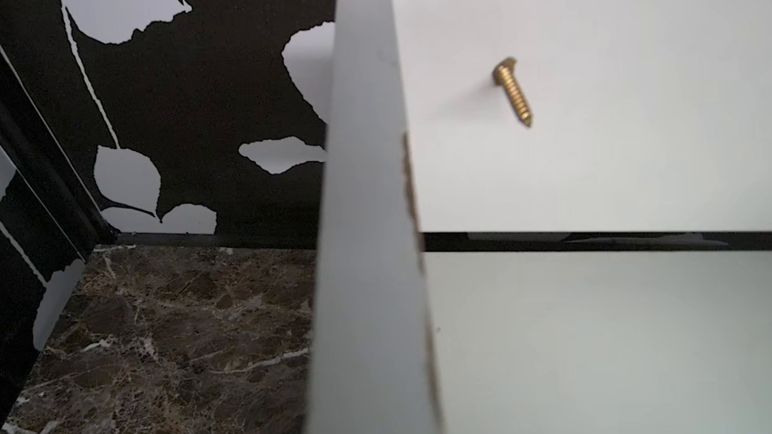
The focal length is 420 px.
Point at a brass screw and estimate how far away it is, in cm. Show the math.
Position in the image: (513, 92)
Edges: (502, 61), (520, 121)
Span in the image = √((520 − 502)² + (121 − 61)²) = 63 px
Actual span ≈ 1.5 cm
Depth = focal length × actual span ÷ span in the image = 420 × 1.5 ÷ 63 = 10.0 cm
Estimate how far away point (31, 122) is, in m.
0.404
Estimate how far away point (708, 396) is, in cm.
13.5
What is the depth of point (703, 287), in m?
0.162
